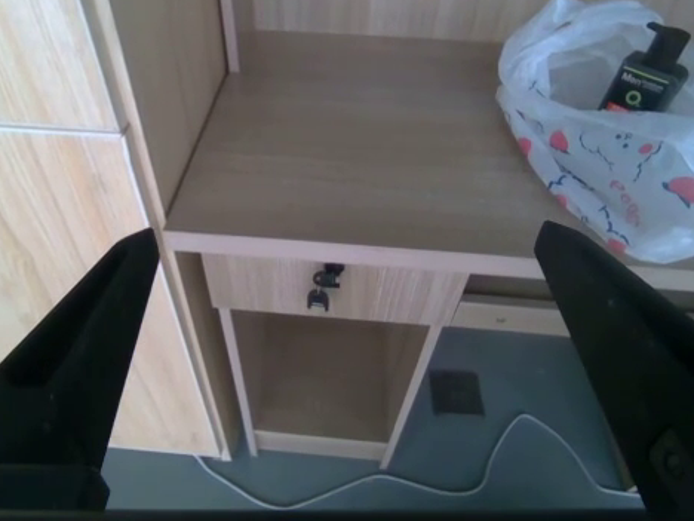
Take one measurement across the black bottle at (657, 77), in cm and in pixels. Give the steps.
Physical size ≈ 5.9 cm
Endpoints: (624, 59), (677, 88)
Apparent size = sqrt((677 - 624)^2 + (88 - 59)^2) = 60 px
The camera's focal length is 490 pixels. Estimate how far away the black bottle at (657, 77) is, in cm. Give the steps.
Depth = focal length * physical size / apparent size = 490 * 5.9 / 60 = 48.2 cm
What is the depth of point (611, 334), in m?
0.098
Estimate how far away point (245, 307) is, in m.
0.568
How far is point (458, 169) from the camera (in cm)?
53.6
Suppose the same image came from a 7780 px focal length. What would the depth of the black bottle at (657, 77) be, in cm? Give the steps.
Depth = focal length * physical size / apparent size = 7780 * 5.9 / 60 = 765.0 cm
